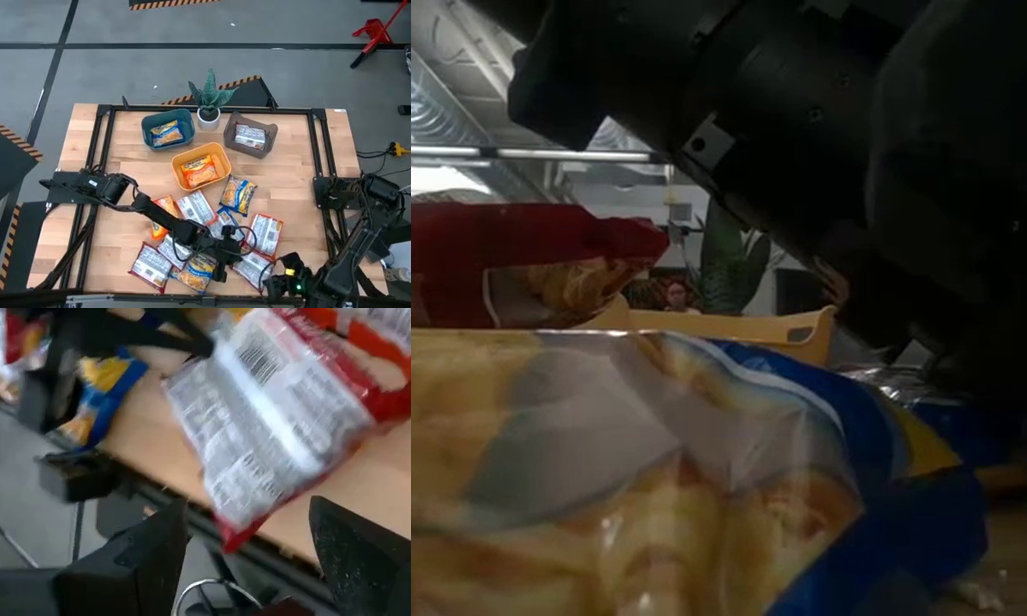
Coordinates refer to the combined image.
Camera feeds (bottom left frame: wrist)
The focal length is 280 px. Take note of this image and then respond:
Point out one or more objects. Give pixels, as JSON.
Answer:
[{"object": "red packet", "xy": [282, 419]}]

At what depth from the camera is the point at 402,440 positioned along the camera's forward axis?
0.131 meters

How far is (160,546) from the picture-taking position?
0.223 ft

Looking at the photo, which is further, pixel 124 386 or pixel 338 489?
pixel 124 386

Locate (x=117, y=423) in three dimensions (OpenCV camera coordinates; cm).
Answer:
(-8.1, -3.6, 26.2)

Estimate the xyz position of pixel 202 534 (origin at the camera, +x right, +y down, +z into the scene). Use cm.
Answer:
(-0.2, 5.4, 20.9)

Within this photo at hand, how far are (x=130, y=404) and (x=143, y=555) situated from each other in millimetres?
207

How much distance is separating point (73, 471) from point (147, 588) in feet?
0.666

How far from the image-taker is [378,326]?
12.4 centimetres

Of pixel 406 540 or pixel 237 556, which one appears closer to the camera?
pixel 406 540

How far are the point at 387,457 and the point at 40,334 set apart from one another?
0.303 metres

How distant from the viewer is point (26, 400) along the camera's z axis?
0.193m

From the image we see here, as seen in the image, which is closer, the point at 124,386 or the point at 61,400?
the point at 61,400

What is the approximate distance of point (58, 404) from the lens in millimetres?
194

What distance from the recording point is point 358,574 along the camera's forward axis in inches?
2.80

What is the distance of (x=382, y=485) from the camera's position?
0.138 m

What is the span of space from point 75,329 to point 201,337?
77 millimetres

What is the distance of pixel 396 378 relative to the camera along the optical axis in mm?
131
